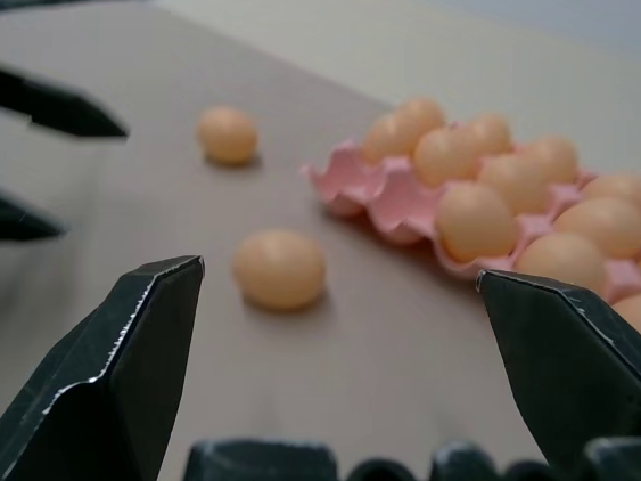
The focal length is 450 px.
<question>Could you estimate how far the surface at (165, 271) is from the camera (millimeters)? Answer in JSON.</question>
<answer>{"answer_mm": 80}</answer>
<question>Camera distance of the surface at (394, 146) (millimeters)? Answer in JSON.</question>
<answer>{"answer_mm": 312}</answer>
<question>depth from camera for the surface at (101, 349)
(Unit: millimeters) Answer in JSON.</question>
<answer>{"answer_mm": 60}</answer>
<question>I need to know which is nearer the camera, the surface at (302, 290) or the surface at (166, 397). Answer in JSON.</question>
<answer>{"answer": "surface at (166, 397)"}</answer>
